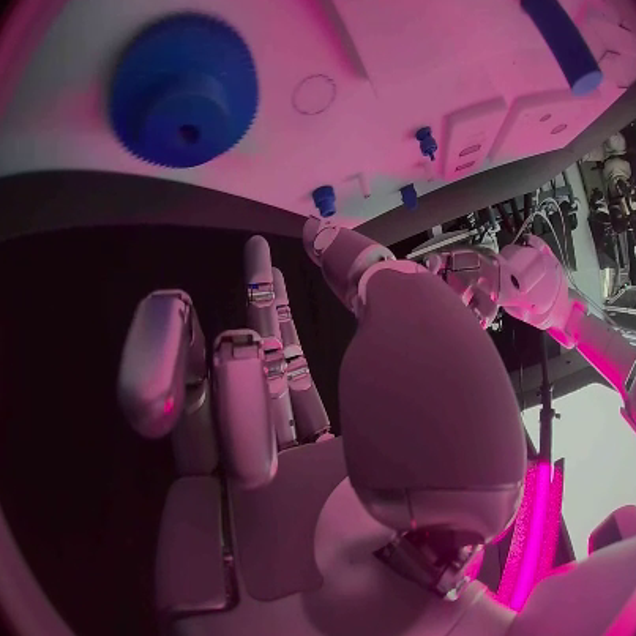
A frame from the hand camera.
(1) Where along the depth axis is pixel (x=276, y=108), counting from the camera?
A) 8.9 cm
B) 6.1 cm
C) 13.0 cm
D) 18.9 cm
Solution: A
(2) Guess how far pixel (x=370, y=141) is from the lens.
A) 110.2 cm
B) 27.4 cm
C) 13.6 cm
D) 54.9 cm
Solution: C
(3) Pixel (x=355, y=109) vs pixel (x=404, y=145), which is nearer the lens?
A) pixel (x=355, y=109)
B) pixel (x=404, y=145)
Solution: A
(4) Depth check: which is nearer the camera, pixel (x=276, y=149) or pixel (x=488, y=216)?
A) pixel (x=488, y=216)
B) pixel (x=276, y=149)
Solution: B
(5) How far away from the viewer does pixel (x=286, y=187) sit?
A) 24.4 cm
B) 7.8 cm
C) 16.6 cm
D) 11.4 cm
Solution: C
